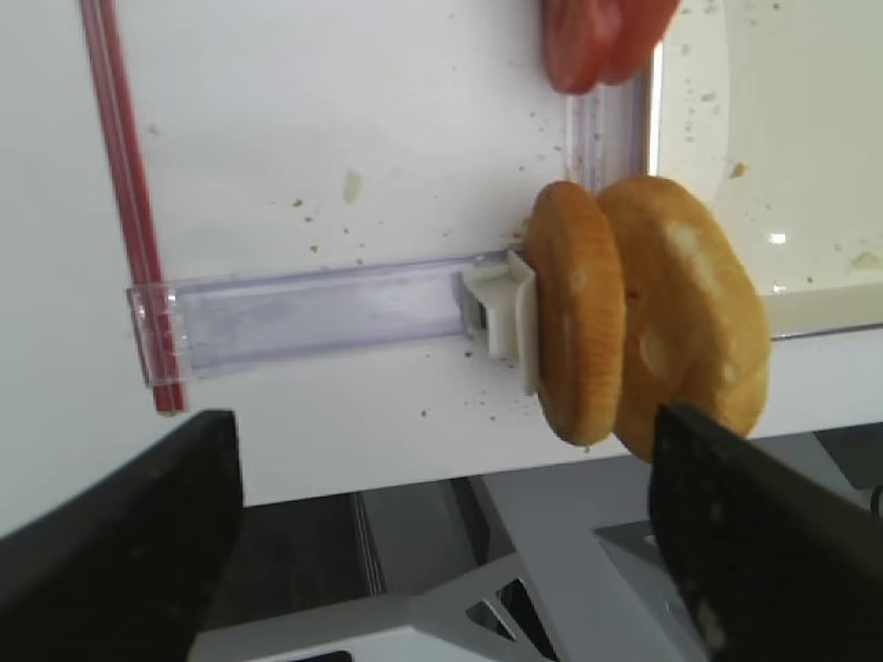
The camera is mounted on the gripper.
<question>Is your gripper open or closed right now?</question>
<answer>My gripper is open, with its two dark fingers apart.</answer>
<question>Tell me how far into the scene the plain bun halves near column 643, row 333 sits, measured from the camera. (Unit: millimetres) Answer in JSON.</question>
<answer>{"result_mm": 218}</answer>
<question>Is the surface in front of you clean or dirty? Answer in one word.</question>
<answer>Dirty</answer>
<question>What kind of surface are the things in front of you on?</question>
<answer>They are on a flat white surface with clear plastic strips on it.</answer>
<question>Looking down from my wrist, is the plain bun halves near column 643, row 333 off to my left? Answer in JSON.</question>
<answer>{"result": false}</answer>
